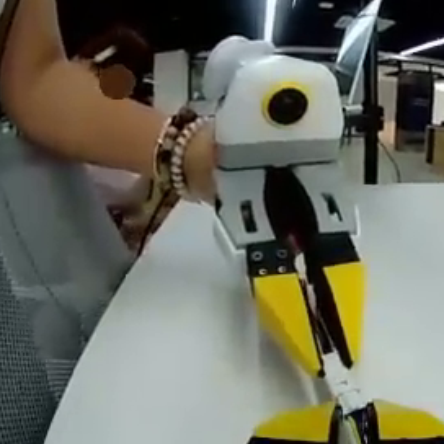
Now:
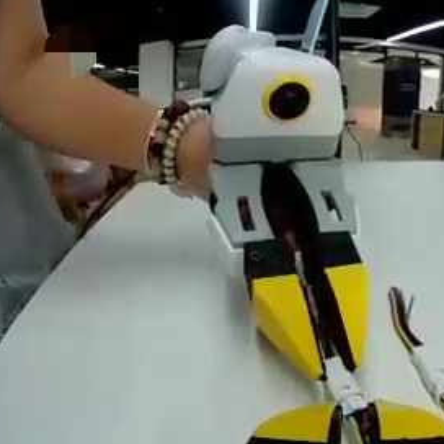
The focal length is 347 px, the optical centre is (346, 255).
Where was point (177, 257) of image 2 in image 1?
hidden
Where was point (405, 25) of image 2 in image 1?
[419, 39]
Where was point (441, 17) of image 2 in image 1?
out of view
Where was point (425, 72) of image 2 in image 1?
[438, 86]
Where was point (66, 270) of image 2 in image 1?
[132, 290]
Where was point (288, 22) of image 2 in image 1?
[303, 34]
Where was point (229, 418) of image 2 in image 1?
hidden
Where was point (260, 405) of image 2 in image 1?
hidden
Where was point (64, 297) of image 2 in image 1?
[142, 322]
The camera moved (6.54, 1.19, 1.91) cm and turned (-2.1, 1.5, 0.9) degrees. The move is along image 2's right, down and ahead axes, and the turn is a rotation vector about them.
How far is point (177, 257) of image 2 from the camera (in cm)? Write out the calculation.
Match in image 1: hidden, so can't triangulate
Depth ≈ 28.4 cm
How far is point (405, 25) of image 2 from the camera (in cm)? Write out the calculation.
Match in image 1: (419, 39)
Lens distortion: too large to triangulate
Depth ≈ 526.0 cm
